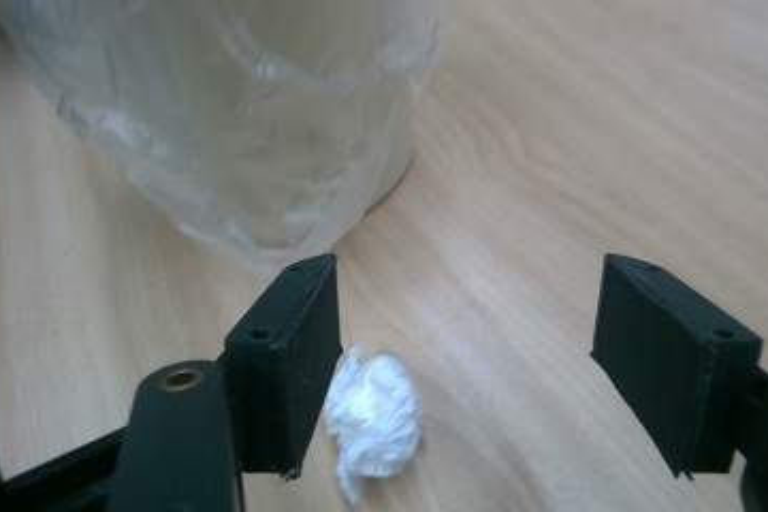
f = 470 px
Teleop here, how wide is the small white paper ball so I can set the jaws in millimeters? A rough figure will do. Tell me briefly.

The small white paper ball: about 32 mm.

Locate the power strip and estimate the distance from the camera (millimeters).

I'd need a view that shows the power strip, and this one doesn't.

